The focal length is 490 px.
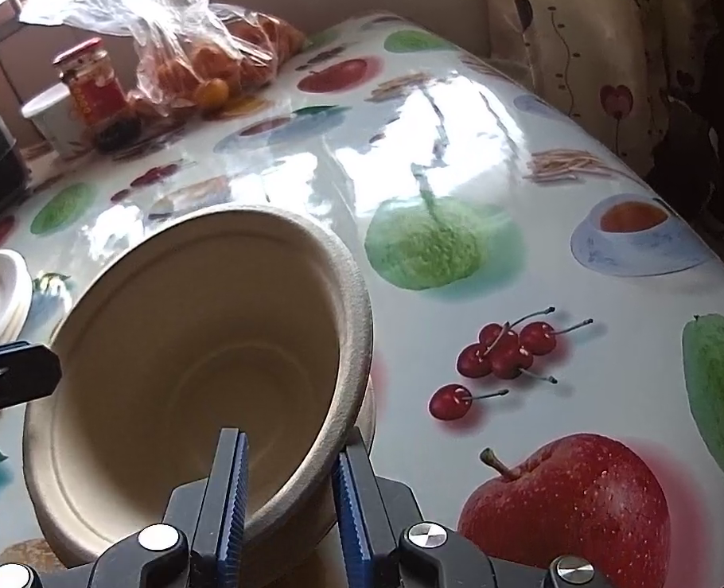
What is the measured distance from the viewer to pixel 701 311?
0.658ft

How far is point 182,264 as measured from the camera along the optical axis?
0.180m

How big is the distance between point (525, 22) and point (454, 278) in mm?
428

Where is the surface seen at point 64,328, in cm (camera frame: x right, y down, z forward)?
(-11.5, 1.3, 16.4)

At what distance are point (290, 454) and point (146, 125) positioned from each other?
0.521 metres

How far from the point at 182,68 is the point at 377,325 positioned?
1.382ft

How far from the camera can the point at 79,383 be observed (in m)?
0.163

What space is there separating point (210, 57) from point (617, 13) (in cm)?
46.8

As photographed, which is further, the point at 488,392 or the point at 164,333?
the point at 488,392

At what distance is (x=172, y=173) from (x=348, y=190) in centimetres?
18.9

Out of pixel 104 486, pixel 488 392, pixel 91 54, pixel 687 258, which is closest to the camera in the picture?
pixel 104 486

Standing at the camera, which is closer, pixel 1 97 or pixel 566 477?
pixel 566 477

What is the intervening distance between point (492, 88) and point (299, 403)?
1.123 feet

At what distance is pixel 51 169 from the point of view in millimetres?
539

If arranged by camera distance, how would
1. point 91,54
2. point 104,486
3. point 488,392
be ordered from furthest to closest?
point 91,54, point 488,392, point 104,486

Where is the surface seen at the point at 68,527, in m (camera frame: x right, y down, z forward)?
(-0.086, 0.071, 0.116)

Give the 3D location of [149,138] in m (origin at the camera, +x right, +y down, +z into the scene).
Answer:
(-0.241, -0.184, 0.510)

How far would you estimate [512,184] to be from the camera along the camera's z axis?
0.298 m

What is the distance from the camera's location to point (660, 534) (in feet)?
0.462

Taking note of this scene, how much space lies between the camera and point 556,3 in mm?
469

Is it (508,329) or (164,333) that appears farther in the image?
(508,329)

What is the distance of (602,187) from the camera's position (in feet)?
0.900

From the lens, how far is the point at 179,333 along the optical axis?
184 millimetres
